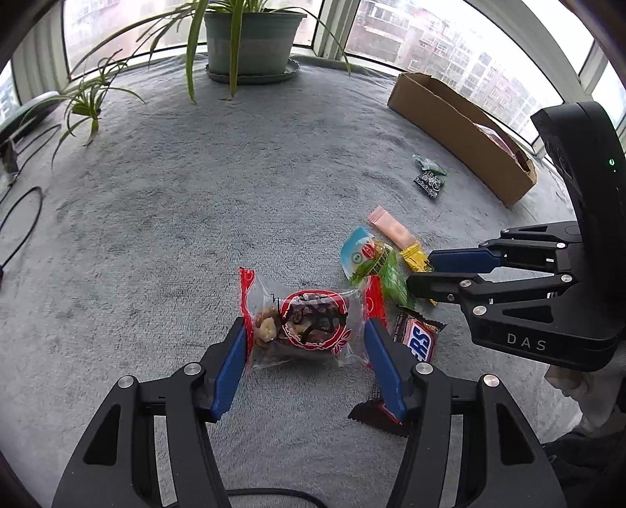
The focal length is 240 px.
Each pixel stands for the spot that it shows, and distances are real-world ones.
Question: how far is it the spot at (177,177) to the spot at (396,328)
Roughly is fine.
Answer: My estimate is 8 in.

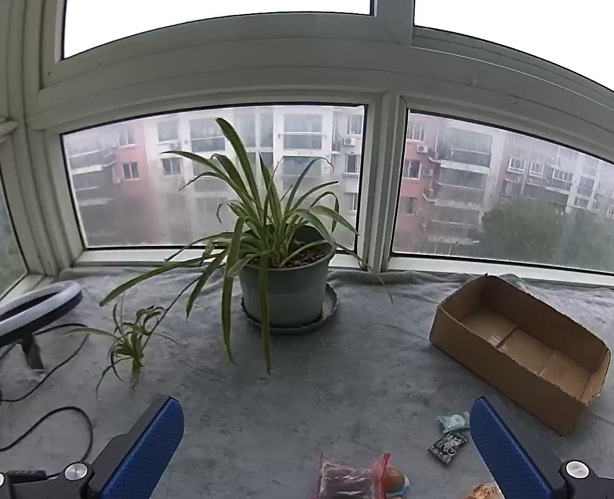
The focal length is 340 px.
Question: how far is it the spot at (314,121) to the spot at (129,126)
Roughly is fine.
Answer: My estimate is 14 in.

